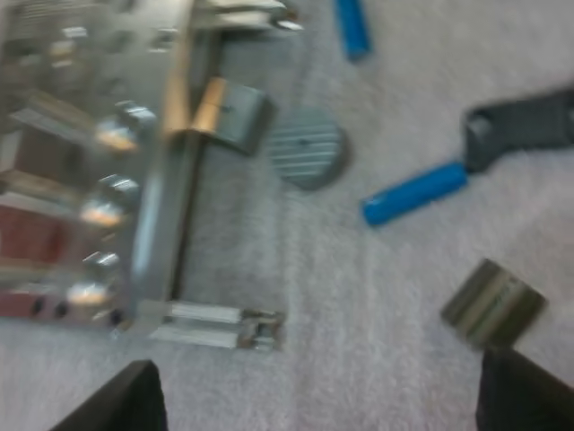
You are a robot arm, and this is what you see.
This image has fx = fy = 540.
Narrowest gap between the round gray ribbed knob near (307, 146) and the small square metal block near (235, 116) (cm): 1.9 centimeters
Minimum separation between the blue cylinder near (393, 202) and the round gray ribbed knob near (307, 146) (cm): 3.0 centimeters
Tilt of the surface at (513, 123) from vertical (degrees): 89 degrees
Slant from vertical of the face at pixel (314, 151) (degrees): 84 degrees
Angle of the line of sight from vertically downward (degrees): 27 degrees
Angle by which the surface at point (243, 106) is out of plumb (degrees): 89 degrees
